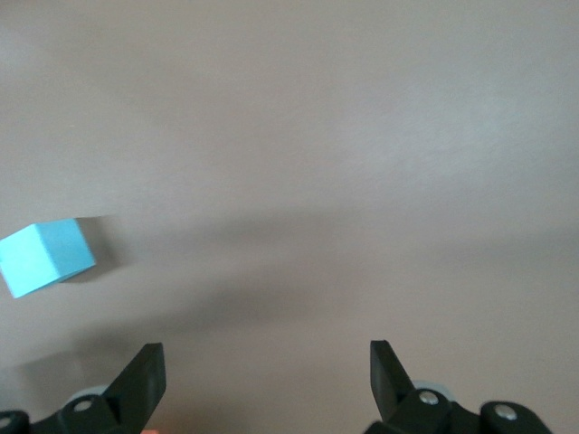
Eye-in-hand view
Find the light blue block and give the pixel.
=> (45,258)
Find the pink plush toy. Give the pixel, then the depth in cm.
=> Not found.
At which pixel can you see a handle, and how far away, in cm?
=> Can't see any handle.
